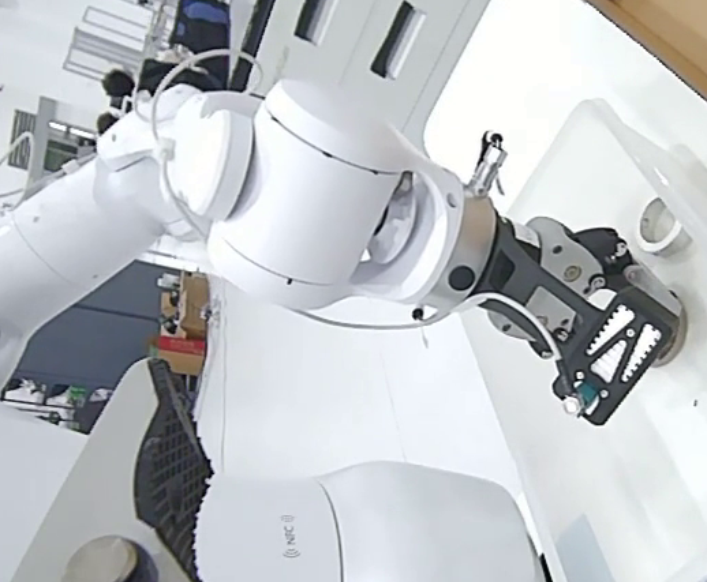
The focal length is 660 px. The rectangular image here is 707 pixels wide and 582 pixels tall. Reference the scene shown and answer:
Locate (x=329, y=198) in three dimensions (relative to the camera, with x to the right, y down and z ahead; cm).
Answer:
(-1.5, -4.3, 32.5)

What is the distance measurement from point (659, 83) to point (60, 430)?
0.535 m

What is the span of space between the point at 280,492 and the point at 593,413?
320mm

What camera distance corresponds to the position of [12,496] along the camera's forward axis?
1.515 feet

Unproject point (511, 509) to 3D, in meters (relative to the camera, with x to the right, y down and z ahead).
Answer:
(0.138, 0.210, 0.604)

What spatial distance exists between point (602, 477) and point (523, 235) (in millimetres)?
192

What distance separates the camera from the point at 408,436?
2.527 m

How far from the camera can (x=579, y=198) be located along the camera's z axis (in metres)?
0.472

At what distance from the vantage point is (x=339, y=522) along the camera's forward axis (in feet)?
1.766

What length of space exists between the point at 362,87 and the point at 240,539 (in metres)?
0.780

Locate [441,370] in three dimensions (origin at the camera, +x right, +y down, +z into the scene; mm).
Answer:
(283, 294, 2412)

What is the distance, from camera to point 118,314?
4588mm

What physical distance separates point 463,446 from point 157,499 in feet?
6.962

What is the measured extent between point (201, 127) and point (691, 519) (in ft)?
1.197

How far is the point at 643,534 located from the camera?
41.5 cm

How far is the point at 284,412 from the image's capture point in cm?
379.8

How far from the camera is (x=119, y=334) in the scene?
463.4 cm

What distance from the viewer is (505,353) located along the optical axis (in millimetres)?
492
